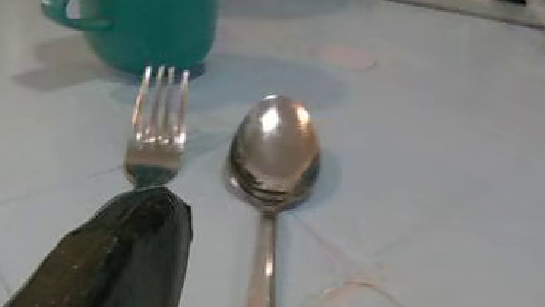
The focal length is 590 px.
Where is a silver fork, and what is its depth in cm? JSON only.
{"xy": [158, 122], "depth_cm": 27.7}
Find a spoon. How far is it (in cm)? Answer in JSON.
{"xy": [271, 165], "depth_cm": 24.7}
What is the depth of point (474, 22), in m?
0.608
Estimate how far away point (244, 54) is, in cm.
41.0
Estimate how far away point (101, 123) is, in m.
0.286
